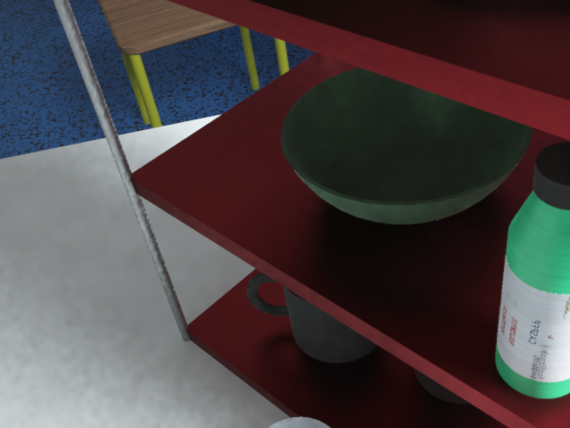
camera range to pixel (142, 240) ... 813 millimeters
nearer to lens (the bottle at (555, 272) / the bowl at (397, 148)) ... The bottle
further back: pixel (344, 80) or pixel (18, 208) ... Pixel (18, 208)
